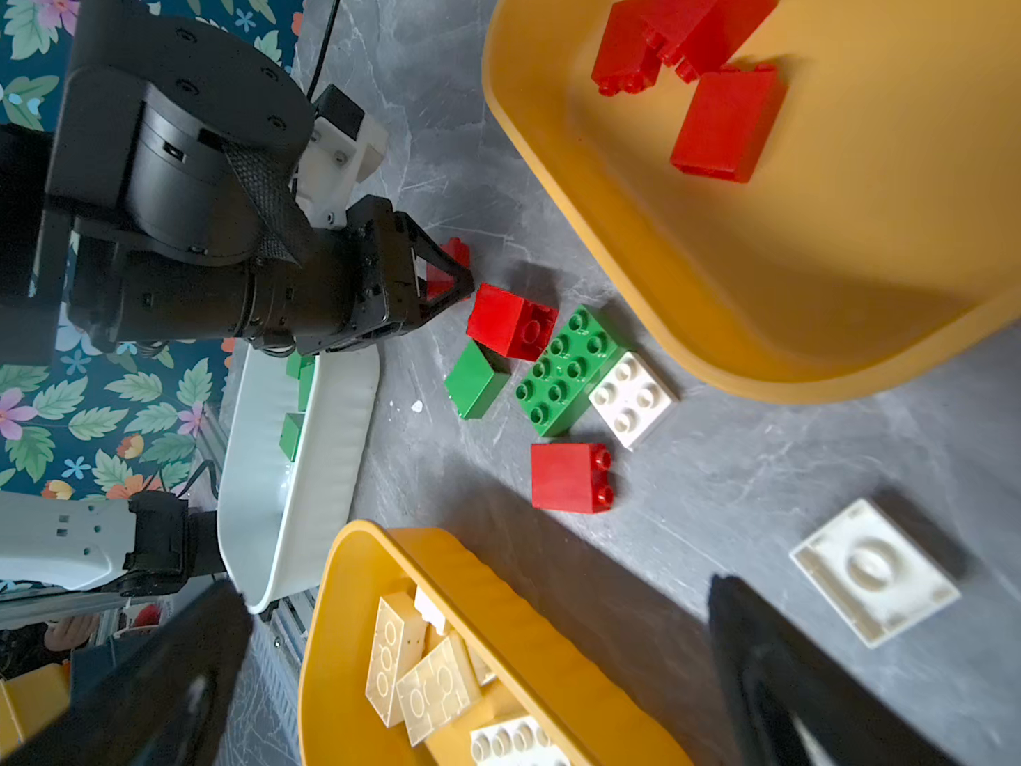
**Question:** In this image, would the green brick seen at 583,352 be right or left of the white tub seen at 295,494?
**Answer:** right

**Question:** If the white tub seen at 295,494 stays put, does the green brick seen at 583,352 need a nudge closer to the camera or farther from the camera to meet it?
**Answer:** farther

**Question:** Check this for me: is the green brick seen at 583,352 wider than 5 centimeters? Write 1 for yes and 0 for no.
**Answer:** 0

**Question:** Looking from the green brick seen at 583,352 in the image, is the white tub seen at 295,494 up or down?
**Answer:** down

